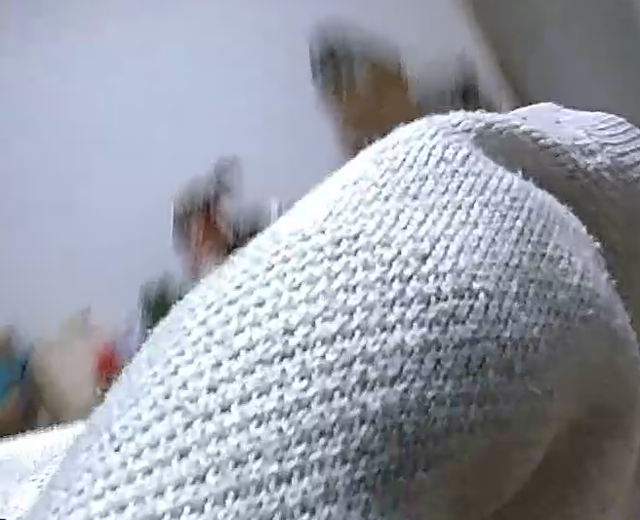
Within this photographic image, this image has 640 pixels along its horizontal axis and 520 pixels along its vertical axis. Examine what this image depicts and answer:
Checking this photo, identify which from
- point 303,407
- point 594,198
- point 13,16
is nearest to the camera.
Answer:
point 303,407

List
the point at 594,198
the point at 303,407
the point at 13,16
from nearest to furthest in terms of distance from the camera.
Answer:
the point at 303,407, the point at 594,198, the point at 13,16

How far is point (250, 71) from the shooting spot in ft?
8.646

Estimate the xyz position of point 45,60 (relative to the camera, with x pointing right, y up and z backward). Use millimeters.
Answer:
(-1133, 930, -2336)

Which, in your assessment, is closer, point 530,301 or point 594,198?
point 530,301

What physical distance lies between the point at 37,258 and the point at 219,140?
94.4cm

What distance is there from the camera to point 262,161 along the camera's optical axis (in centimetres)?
263.8

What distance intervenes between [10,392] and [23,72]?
1.408 metres

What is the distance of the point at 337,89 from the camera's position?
274.8cm

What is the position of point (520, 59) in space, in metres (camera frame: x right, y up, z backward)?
(1.306, 1.259, -3.428)

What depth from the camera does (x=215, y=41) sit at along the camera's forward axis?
258.9 cm

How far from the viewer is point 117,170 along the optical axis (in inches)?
95.87

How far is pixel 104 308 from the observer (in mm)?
2413

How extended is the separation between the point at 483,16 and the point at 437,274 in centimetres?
376.2

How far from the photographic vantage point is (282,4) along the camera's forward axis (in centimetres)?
270.7

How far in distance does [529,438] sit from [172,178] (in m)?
2.555

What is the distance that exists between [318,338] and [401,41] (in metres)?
3.098

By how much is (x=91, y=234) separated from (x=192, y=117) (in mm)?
686

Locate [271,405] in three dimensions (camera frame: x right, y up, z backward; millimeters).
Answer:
(-5, -15, -60)

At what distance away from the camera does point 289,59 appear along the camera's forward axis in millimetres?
2701

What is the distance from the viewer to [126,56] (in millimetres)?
2456

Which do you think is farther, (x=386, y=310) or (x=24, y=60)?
(x=24, y=60)

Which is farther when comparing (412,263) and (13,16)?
(13,16)
